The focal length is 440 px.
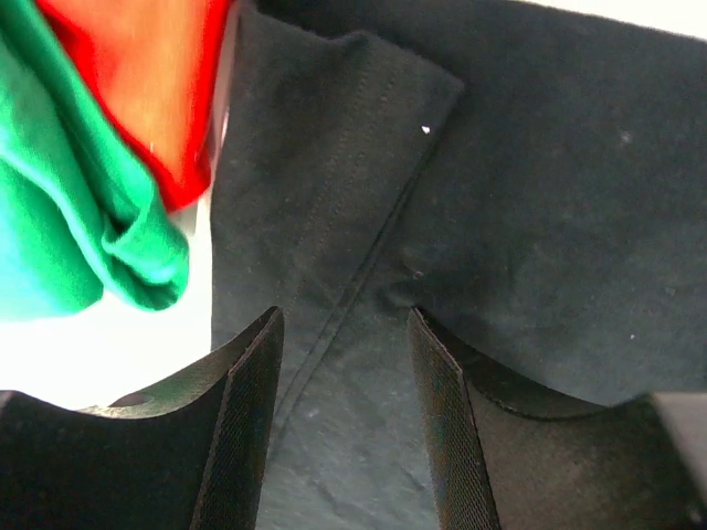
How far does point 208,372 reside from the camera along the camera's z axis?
9.1 cm

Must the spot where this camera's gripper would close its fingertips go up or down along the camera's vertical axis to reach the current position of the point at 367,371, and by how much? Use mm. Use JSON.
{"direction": "down", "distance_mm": 24}

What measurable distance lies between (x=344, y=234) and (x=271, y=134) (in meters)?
0.04

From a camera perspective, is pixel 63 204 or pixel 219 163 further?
pixel 219 163

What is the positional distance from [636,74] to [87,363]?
0.28 m

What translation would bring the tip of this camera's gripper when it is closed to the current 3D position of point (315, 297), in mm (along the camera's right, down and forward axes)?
(-11, -7, 14)

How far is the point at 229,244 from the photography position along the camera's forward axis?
0.534 ft

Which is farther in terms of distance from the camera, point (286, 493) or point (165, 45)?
point (286, 493)

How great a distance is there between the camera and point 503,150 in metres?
0.11

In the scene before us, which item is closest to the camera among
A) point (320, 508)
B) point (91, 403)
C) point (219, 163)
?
point (219, 163)

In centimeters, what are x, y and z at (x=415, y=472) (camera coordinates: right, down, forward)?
(2.9, 9.7, 20.4)

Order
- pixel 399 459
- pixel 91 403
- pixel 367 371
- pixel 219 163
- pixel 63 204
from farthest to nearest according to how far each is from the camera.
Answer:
pixel 91 403 → pixel 399 459 → pixel 367 371 → pixel 219 163 → pixel 63 204

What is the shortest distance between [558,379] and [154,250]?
137 mm

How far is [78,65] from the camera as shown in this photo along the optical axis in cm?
10.8

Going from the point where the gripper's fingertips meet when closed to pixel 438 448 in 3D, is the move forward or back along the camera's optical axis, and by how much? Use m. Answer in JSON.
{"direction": "back", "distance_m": 0.042}

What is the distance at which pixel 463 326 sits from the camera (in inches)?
5.88

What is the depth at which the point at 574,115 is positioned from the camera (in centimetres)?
10.4

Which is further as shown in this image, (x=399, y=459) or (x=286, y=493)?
(x=286, y=493)

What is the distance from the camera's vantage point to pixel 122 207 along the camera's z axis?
0.13 m

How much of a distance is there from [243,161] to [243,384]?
3.02 inches

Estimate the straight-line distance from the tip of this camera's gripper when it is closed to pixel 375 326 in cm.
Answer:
1.7

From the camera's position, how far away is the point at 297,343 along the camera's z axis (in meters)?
0.18

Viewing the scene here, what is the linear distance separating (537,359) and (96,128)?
148 millimetres

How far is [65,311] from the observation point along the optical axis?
0.13 metres

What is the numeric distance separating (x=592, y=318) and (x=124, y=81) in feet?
0.48

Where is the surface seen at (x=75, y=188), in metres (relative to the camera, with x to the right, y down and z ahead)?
(-0.074, -0.021, 0.114)

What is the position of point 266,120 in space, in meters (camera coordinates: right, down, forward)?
(-0.027, -0.044, 0.131)
